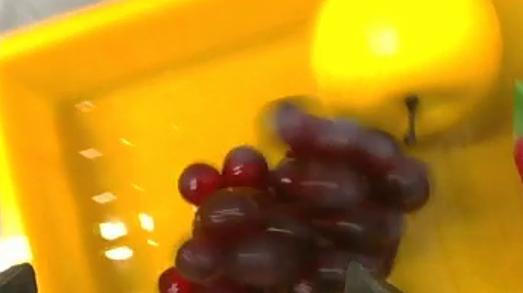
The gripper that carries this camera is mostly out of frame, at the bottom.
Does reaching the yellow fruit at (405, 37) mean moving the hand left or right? Pretty sure it's right.
